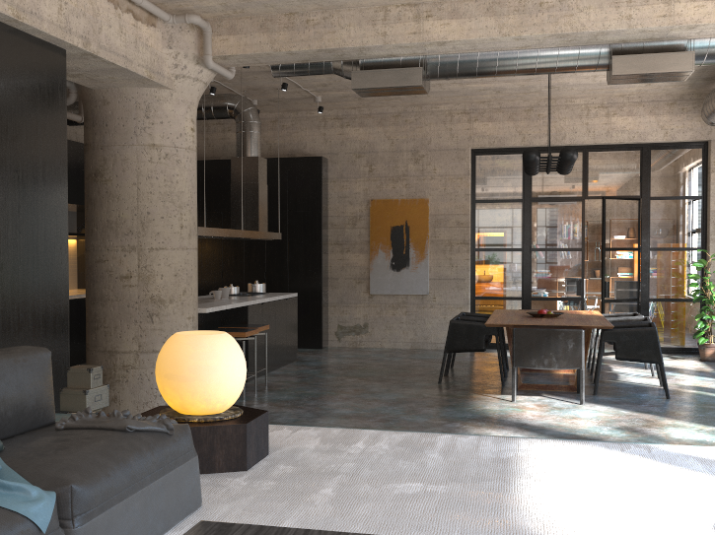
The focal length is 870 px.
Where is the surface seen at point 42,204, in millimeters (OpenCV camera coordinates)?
(-2217, -446, 6044)

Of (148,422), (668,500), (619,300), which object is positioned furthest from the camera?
(619,300)

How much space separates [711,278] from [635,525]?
34.1 feet

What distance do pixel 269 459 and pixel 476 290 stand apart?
9739 millimetres

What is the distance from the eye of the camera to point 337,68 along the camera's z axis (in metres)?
8.63

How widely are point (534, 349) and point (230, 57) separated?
4.15 m

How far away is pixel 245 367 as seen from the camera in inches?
173

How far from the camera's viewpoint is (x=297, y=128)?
46.4 ft

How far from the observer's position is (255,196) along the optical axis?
1144 centimetres

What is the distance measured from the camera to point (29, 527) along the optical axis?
2.35 m

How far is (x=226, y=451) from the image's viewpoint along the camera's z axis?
4.13m

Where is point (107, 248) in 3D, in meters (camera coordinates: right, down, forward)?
(-2.31, -0.17, 7.94)

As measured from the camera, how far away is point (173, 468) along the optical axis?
10.8ft

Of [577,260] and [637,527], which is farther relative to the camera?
[577,260]

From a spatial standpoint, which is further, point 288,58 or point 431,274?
point 431,274

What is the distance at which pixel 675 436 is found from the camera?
24.0ft

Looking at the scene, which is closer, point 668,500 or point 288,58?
point 668,500

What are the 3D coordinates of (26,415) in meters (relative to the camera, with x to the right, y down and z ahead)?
(-1.27, 0.57, 3.26)

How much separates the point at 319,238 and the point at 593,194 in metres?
4.20

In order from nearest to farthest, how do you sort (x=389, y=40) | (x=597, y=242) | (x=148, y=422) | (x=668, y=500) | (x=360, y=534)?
1. (x=360, y=534)
2. (x=148, y=422)
3. (x=668, y=500)
4. (x=389, y=40)
5. (x=597, y=242)

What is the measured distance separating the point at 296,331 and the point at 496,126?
4449 millimetres

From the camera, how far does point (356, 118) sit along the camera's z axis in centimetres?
1393

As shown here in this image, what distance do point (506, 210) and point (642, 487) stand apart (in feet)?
32.7
